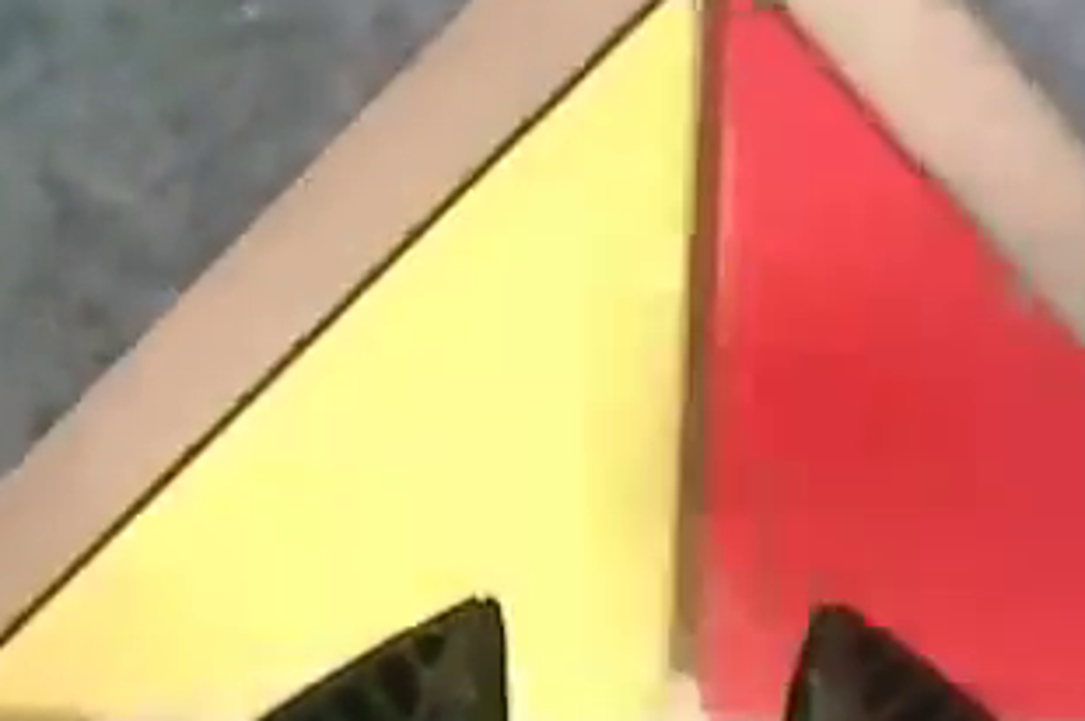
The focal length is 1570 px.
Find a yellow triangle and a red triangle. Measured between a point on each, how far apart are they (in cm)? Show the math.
Yellow triangle: at (470, 439), depth ≈ 14.2 cm
Red triangle: at (922, 456), depth ≈ 14.0 cm
Gap across the image ≈ 4.0 cm
Depth gap = 14.2 − 14.0 = 0.2 cm
Straight-line distance = √(gap across the image² + depth gap²) = √(4.0² + 0.2²) = 4.0 cm
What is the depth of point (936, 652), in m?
0.147
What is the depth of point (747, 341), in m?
0.137
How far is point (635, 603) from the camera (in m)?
0.146
